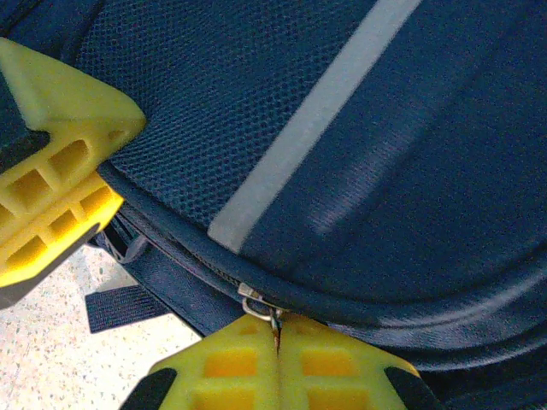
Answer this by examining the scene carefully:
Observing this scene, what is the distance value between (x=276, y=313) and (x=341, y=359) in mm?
23

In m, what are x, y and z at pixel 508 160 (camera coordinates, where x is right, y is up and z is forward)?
(0.056, 0.012, 0.079)

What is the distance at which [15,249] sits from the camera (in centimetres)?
8.8

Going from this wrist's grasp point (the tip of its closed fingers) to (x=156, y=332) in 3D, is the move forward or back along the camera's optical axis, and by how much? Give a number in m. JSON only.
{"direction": "forward", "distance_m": 0.138}

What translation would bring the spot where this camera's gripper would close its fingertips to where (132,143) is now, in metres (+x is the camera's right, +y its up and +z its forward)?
(-0.045, 0.055, 0.009)

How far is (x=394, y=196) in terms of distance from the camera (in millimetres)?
83

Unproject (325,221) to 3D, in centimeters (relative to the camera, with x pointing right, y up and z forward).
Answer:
(1.2, -0.3, 8.3)

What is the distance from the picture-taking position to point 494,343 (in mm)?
89

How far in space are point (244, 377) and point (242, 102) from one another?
6.8 centimetres

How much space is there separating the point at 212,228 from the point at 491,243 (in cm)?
6.8

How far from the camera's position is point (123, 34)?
11.1 cm

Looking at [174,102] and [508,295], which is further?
[174,102]

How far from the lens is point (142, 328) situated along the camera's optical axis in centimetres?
23.5

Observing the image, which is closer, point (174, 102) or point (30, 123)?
point (30, 123)

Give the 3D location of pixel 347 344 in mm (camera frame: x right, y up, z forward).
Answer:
(16, -29, 71)

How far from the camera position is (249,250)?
0.087m

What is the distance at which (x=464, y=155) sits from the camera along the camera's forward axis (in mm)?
80

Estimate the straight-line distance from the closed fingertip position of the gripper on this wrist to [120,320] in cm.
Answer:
18.7

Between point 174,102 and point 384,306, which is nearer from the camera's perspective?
point 384,306

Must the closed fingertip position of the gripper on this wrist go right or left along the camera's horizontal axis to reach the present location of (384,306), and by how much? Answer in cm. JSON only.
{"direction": "right", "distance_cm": 2.5}

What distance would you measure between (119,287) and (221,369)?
0.664 ft

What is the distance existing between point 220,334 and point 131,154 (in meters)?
0.059

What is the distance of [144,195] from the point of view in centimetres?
9.4

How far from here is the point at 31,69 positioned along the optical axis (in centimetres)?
8.3

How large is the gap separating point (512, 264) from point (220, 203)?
72 millimetres
